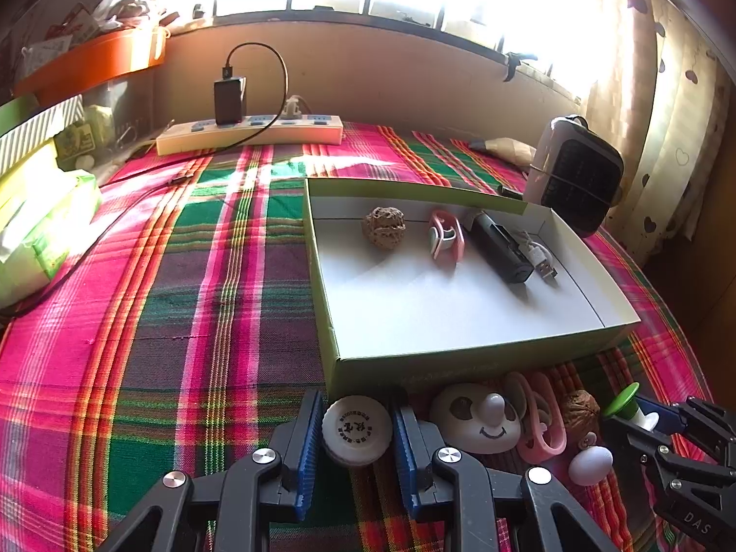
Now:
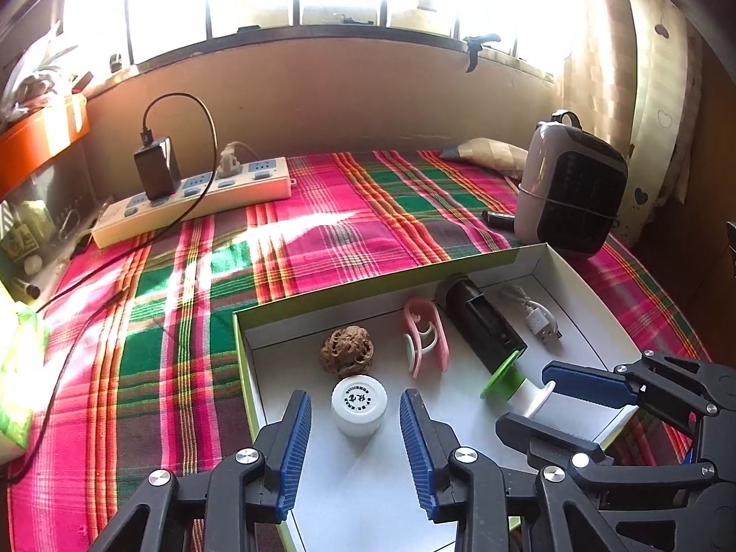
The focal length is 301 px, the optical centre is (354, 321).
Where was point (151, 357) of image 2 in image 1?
[210, 216]
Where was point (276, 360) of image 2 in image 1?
[323, 227]
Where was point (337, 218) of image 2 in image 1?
[379, 163]
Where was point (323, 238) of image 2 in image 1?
[367, 171]
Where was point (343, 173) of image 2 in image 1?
[385, 139]
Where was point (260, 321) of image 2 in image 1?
[319, 192]
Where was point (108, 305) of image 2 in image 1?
[168, 186]
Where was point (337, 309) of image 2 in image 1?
[379, 200]
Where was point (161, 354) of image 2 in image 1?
[219, 215]
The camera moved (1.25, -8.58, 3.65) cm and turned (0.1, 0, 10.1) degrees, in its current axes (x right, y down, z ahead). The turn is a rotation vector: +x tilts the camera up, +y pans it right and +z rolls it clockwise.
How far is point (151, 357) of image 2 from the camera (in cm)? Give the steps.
In image 1: (210, 216)
Lens distortion: too large to triangulate
Depth ≈ 17.2 cm
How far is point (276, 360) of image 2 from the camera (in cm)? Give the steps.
In image 1: (323, 227)
Lens distortion: small
Corrected for the turn = (323, 227) rotated by (-0.1, 0, -10.1) degrees = (307, 234)
Shift in y = 234 − 360 = -126 px
Pixels from centre = 234 − 321 = -87 px
Depth = (focal length × move down − pixels from centre × move ahead) / shift = (301 × (-8.58) − (-87) × 3.65) / (-126) = (-2582.58 − (-317.55)) / (-126) = -2265.03 / (-126) = 18.0 cm
